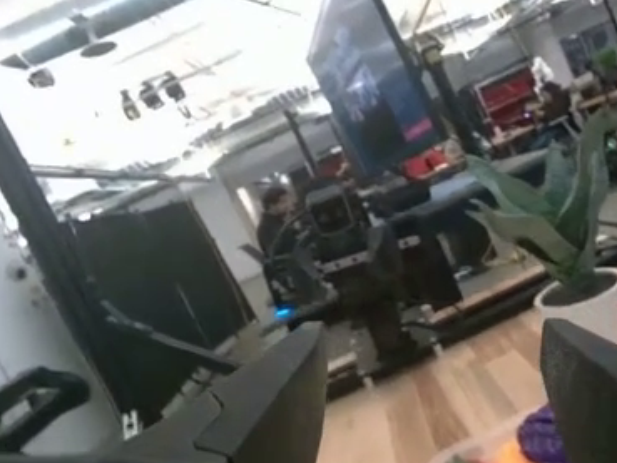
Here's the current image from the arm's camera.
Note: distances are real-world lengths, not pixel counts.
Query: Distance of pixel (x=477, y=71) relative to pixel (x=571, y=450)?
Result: Roughly 5.682 m in a straight line.
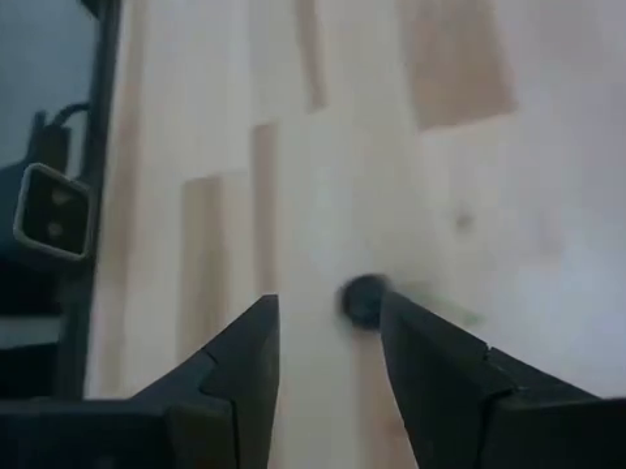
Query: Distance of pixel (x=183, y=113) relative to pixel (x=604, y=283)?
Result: Roughly 0.231 m in a straight line.
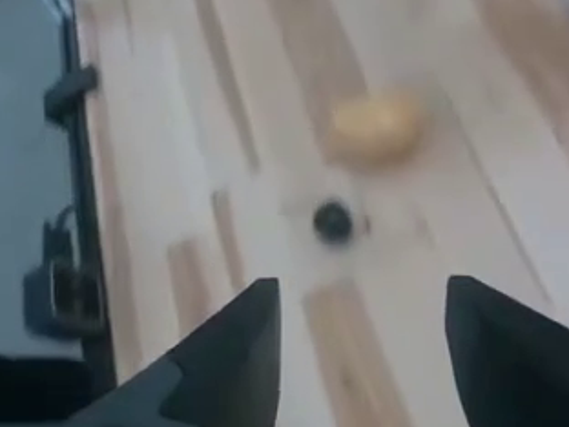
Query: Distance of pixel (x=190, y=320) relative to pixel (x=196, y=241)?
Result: Roughly 0.056 m in a straight line.
